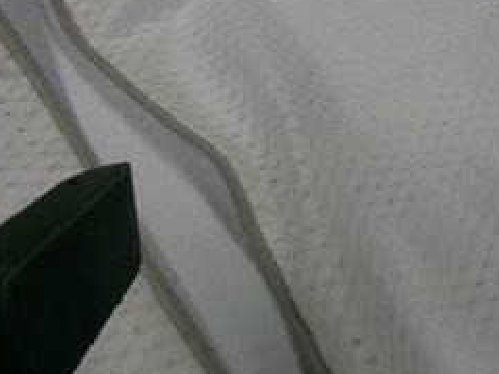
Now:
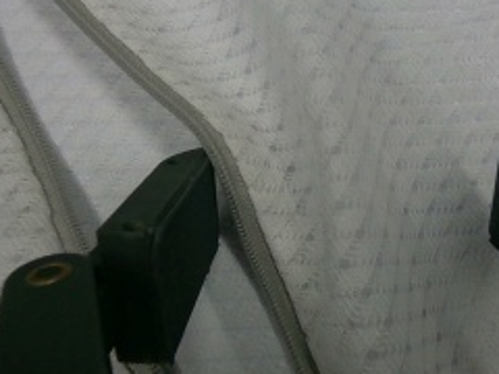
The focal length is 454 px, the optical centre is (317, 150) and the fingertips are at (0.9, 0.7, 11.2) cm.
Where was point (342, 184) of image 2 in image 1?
[308, 182]
